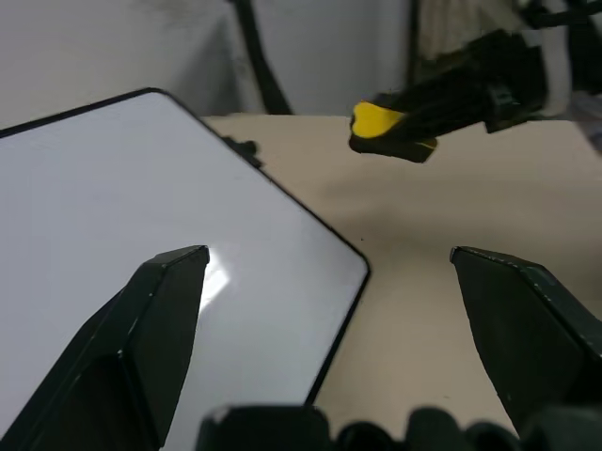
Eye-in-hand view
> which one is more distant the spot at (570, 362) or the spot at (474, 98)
The spot at (474, 98)
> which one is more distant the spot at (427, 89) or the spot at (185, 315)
The spot at (427, 89)
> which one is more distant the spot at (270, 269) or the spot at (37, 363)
The spot at (270, 269)
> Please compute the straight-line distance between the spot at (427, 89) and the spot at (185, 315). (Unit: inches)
9.5 inches
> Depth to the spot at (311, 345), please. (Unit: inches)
7.9 inches
